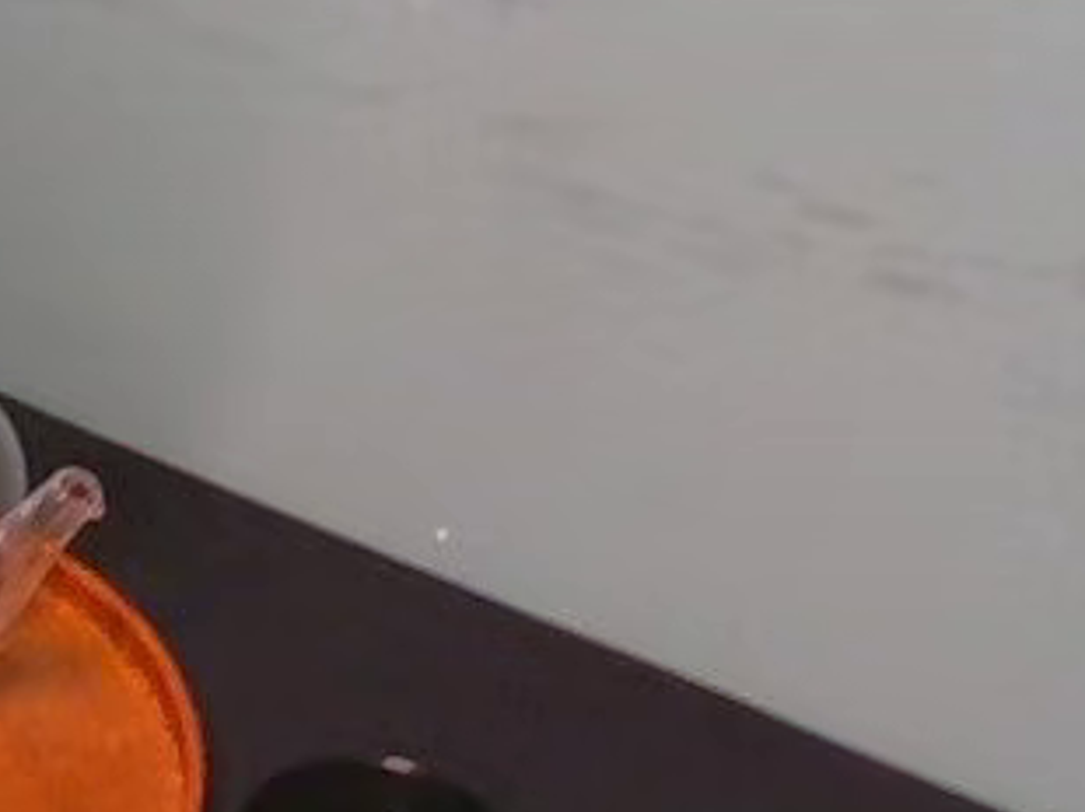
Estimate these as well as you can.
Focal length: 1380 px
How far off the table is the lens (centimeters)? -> 25.8
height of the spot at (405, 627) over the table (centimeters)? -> 0.0
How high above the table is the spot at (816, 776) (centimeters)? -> 0.0
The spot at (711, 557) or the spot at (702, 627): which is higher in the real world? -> spot at (711, 557)
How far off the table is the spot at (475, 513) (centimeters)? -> 2.5
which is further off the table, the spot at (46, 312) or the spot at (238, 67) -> spot at (238, 67)
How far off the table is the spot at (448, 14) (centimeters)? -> 20.6
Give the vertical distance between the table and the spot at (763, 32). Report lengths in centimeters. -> 22.7
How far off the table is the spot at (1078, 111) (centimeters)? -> 22.8
